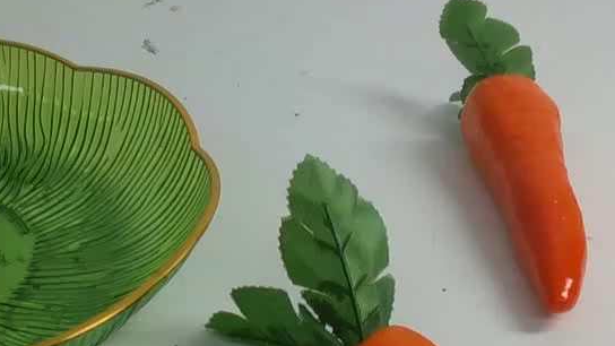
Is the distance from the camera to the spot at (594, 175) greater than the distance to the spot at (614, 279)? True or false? true
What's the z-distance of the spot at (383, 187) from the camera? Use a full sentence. In camera coordinates, the spot at (383, 187) has a depth of 469 mm.
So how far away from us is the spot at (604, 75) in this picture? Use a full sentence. The spot at (604, 75) has a depth from the camera of 590 mm.
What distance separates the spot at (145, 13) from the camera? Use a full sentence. The camera is separated from the spot at (145, 13) by 634 mm.
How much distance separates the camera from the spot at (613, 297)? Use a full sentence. The spot at (613, 297) lies at roughly 406 mm from the camera.
